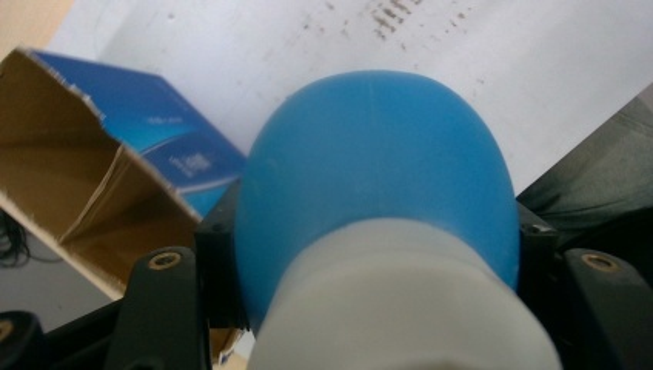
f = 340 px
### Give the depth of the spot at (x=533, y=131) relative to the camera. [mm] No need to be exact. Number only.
353

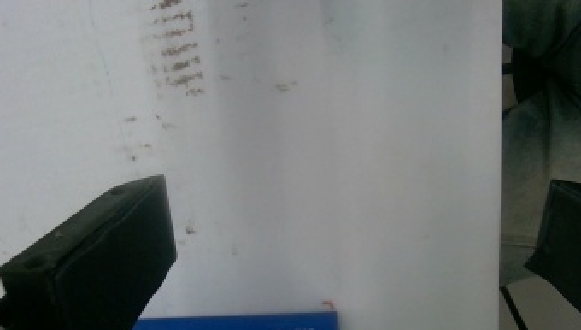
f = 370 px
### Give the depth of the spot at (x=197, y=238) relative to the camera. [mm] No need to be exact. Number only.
323

